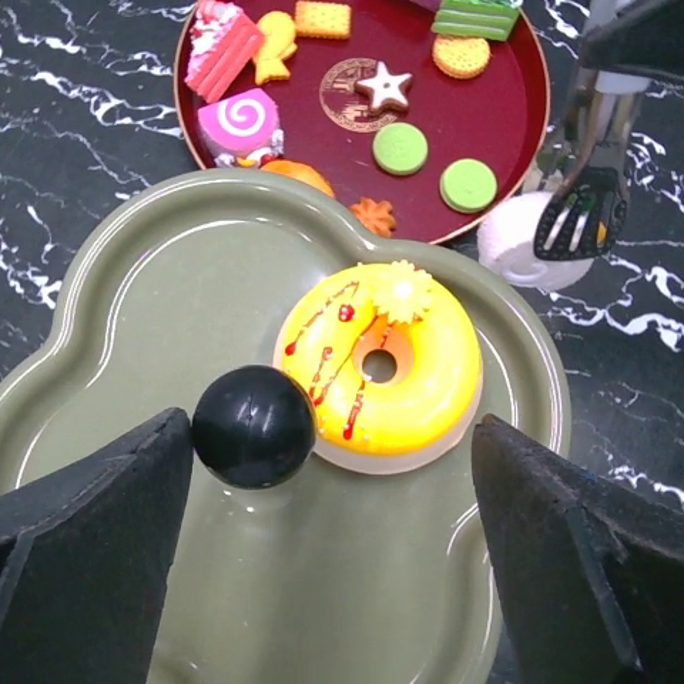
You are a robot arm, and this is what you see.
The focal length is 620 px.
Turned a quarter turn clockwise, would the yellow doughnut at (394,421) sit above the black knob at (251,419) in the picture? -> no
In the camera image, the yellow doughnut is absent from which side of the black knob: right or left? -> left
